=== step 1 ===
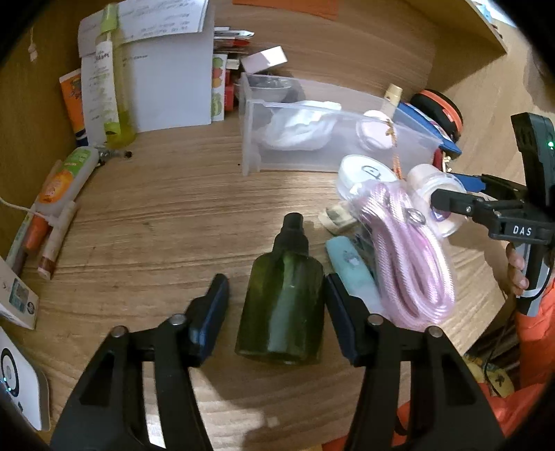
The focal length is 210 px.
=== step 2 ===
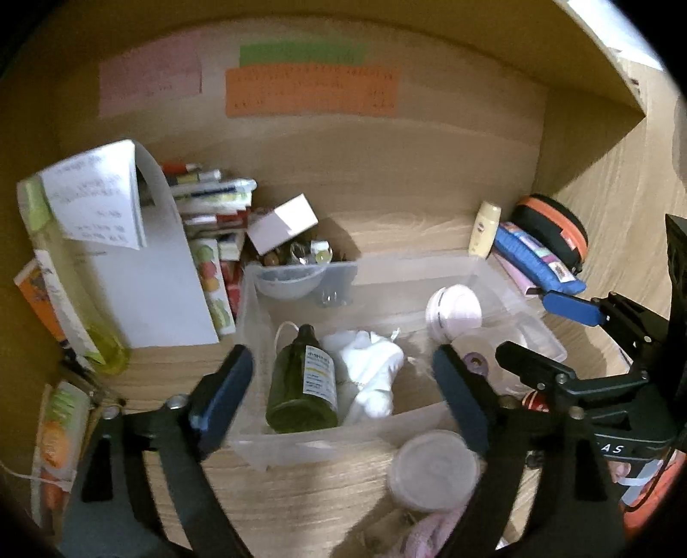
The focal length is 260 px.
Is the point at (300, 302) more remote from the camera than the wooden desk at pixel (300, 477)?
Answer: Yes.
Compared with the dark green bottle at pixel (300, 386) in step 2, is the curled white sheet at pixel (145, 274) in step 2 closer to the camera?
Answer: No.
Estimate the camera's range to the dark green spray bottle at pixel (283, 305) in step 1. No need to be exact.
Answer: Depth: 9cm.
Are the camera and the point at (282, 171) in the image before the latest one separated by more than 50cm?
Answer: No.
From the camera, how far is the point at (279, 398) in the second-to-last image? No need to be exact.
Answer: It's 9cm away.
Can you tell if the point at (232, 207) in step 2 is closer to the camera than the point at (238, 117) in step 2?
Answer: Yes.
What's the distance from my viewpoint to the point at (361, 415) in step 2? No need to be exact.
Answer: Looks like 14cm.
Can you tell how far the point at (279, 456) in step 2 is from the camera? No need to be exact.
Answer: Depth: 14cm.
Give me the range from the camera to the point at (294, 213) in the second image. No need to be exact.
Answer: About 26cm from the camera.
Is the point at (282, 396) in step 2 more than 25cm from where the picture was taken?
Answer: No.
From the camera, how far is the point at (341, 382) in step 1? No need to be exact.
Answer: 10cm.
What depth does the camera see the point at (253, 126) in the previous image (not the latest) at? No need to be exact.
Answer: The depth is 17cm.
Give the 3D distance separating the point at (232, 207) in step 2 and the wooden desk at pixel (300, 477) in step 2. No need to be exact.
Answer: I'd say 22cm.
